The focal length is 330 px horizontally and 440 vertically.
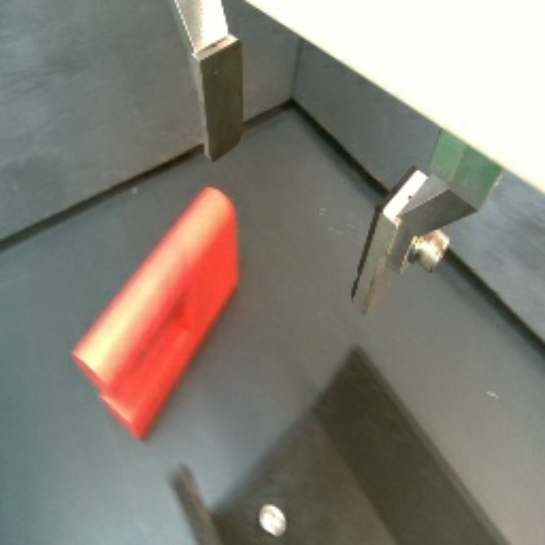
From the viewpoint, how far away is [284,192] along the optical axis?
294 millimetres

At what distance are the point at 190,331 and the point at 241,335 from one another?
0.038m

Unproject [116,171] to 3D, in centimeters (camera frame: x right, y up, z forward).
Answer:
(-12.6, 6.5, 27.9)

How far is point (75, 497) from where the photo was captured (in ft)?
0.579

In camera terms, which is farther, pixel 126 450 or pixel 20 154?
pixel 20 154

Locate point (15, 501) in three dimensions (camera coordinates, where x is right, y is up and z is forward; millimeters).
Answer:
(-132, -90, 175)

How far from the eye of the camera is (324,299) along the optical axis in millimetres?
242

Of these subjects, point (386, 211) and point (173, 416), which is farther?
point (173, 416)

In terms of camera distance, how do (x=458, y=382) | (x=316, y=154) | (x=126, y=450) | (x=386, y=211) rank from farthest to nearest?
(x=316, y=154), (x=458, y=382), (x=126, y=450), (x=386, y=211)

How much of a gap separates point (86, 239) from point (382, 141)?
25.4 centimetres

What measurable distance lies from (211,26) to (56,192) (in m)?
0.199

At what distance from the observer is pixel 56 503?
0.573 feet

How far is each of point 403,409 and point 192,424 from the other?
11.8 cm

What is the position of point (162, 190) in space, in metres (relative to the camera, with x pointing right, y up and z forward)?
(-0.090, 0.055, 0.291)

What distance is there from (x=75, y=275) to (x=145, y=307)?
117mm

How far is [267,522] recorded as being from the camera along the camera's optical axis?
162 mm

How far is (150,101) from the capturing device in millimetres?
287

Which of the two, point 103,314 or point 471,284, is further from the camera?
point 471,284

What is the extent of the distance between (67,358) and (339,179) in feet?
0.788

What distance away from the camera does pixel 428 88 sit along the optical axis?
0.064 meters

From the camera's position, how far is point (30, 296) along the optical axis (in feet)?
0.771

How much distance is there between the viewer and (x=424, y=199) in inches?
4.02

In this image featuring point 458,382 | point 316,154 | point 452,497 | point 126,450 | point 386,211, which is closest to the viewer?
point 386,211
